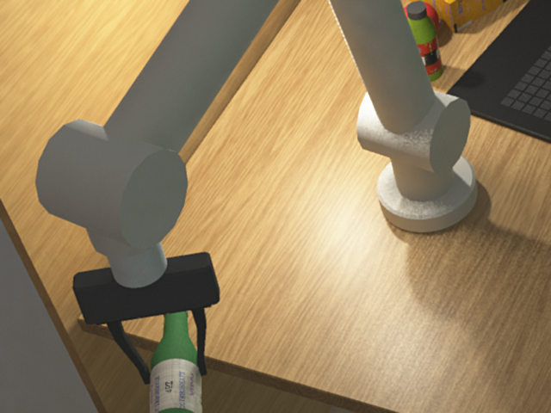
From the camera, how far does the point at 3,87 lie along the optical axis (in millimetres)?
1974

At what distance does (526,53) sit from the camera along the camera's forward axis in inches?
92.82

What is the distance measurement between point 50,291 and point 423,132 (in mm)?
573

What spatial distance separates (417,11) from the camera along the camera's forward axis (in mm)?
2293

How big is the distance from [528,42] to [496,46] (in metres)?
0.049

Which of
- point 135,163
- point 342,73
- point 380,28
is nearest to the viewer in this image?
point 135,163

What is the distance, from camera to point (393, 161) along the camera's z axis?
2.127m

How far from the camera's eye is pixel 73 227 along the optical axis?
7.144 ft

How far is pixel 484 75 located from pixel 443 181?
0.905 ft

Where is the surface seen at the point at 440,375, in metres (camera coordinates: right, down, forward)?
(0.215, 0.220, 1.987)

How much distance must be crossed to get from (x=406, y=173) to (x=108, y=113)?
1.438 ft

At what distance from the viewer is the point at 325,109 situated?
2387mm

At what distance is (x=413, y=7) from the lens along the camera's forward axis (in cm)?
230.2

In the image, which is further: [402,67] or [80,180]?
[402,67]

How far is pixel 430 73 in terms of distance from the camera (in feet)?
7.761

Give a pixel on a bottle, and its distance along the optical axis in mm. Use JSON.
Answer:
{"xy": [175, 370], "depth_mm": 1774}

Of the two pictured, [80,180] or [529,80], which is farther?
[529,80]

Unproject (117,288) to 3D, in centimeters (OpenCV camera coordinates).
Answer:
(-17.5, 9.1, 168.6)
